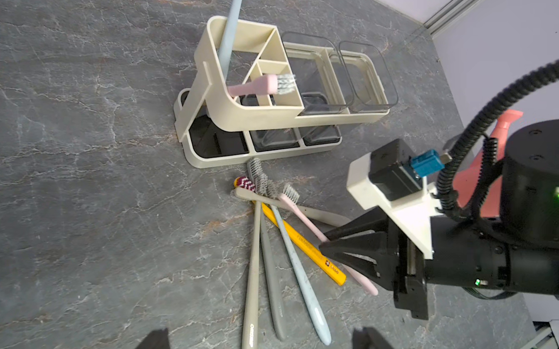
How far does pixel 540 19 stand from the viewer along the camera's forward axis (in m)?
0.658

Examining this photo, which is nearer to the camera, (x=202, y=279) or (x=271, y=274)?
(x=202, y=279)

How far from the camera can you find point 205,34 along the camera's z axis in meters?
0.221

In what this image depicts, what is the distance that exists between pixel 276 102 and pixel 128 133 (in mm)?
147

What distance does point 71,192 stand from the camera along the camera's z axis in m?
0.223

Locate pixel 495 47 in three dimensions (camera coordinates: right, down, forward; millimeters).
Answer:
(503, -278, 715)

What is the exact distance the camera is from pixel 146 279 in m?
0.233

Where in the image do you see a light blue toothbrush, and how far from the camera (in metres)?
(235, 6), 0.219 metres

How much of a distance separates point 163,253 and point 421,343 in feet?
1.202

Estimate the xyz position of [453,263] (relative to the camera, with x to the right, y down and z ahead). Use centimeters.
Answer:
(13.0, 6.3, 22.1)

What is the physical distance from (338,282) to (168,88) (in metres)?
0.289

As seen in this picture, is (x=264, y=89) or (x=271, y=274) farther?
(x=271, y=274)

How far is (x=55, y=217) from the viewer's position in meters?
0.212

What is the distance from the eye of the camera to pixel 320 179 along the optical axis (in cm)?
39.0

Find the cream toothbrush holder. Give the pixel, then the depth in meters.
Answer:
(205, 71), 0.222 meters

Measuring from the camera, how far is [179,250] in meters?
0.256

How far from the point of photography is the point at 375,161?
21.5 centimetres

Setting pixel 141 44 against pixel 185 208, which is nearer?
pixel 185 208

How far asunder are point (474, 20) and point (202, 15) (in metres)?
0.710
